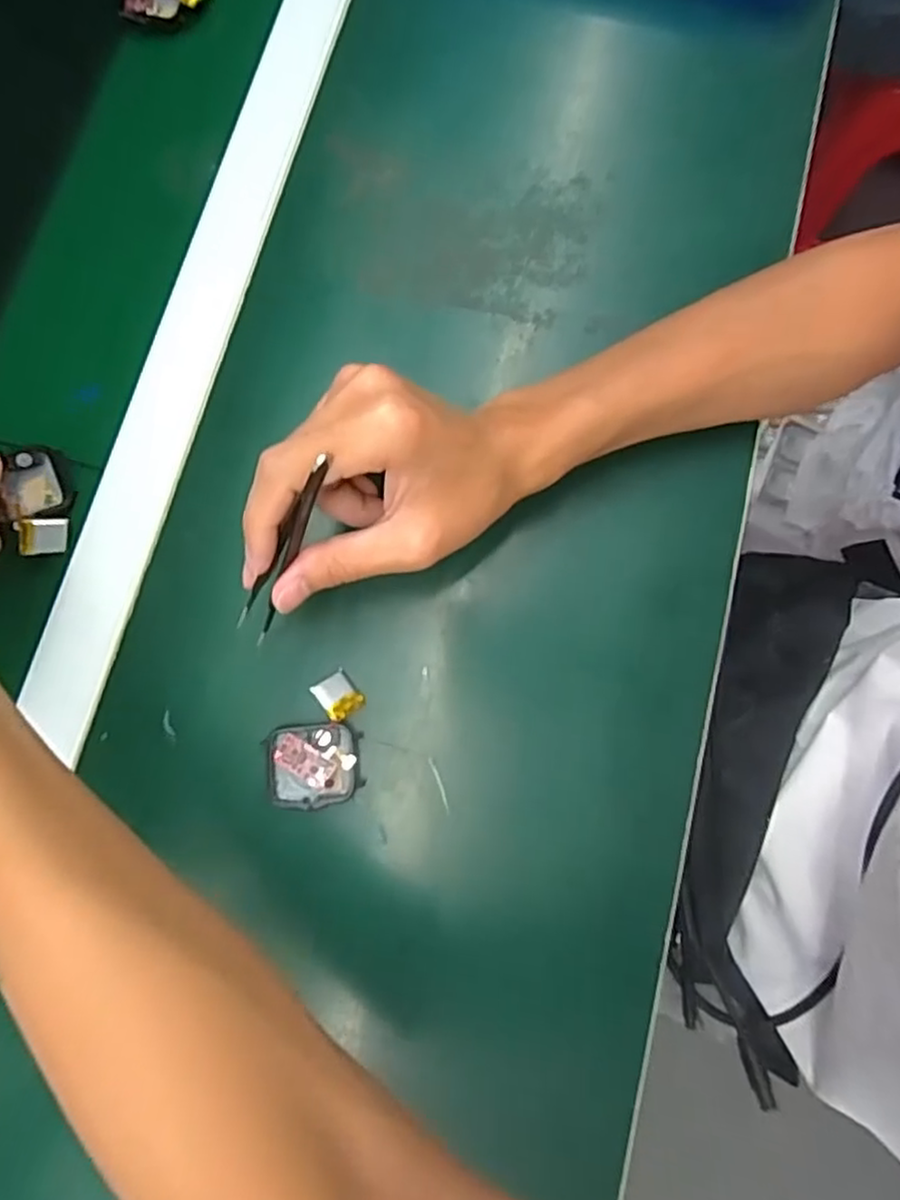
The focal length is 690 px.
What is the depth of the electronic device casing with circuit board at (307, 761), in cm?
33.5
